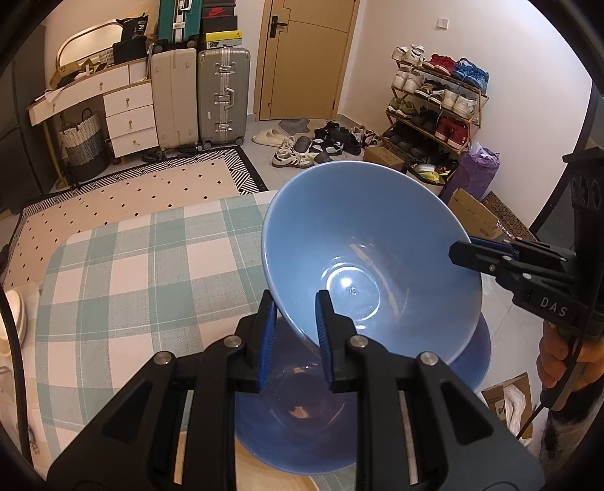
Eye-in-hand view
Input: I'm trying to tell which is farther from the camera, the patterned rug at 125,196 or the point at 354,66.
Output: the point at 354,66
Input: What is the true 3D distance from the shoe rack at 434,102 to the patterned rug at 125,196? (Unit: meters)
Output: 2.33 m
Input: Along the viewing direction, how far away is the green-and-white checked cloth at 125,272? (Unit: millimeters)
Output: 371 mm
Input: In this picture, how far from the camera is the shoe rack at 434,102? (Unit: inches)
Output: 49 in
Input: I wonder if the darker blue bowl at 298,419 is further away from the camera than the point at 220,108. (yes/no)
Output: no
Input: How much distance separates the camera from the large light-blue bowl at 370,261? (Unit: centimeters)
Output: 24 cm
